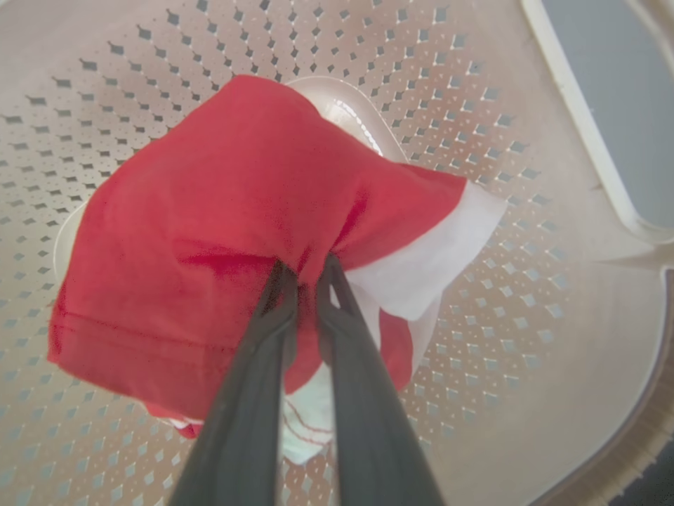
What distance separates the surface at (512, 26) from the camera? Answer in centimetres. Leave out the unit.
12.8
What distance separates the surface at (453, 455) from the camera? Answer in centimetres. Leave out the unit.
16.1
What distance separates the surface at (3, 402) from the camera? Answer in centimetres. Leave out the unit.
15.6
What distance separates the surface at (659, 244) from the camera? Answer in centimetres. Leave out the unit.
12.4
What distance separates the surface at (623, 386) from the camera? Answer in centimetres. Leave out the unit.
13.5
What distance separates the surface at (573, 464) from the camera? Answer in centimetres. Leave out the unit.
13.1
